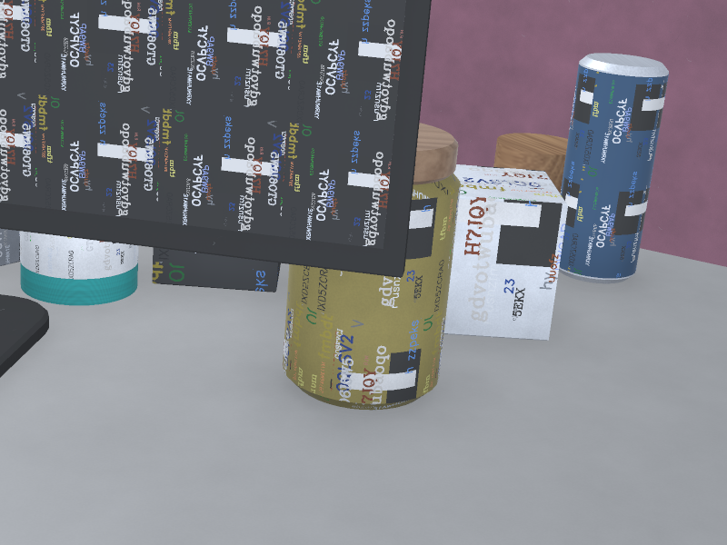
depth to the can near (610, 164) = 71 centimeters
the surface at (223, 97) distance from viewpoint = 48 centimeters
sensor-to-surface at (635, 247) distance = 74 centimeters
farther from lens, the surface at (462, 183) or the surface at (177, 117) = The surface at (462, 183)
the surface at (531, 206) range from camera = 62 centimeters
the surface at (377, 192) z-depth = 48 centimeters
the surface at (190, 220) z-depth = 50 centimeters
